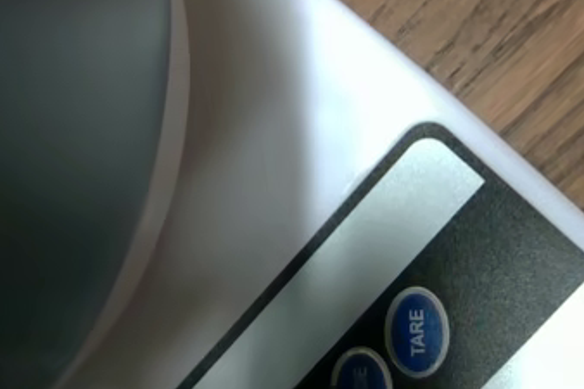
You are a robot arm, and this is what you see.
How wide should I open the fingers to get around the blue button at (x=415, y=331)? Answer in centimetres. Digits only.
1.1
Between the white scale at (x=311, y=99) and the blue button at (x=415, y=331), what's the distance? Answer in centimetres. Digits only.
4.4
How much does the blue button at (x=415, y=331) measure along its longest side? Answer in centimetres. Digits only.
1.6
